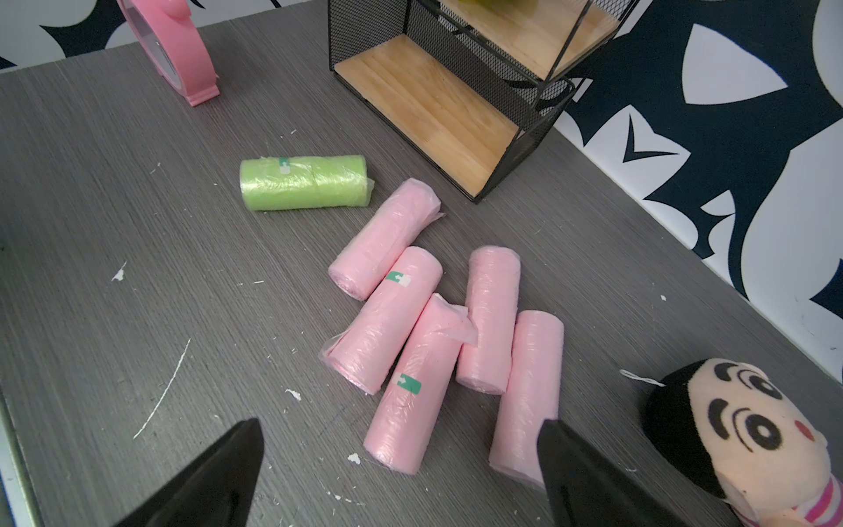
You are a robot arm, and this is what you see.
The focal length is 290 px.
Does the width of the labelled pink roll at (408, 211) exceed 30 millimetres?
=> Yep.
In this picture, how far from the camera is the plush doll? Measure in millimeters. Leave out the unit.
=> 237
What's the overall length of the lime-green roll at (282, 183)? Measure in millimeters. Leave out the unit.
=> 136
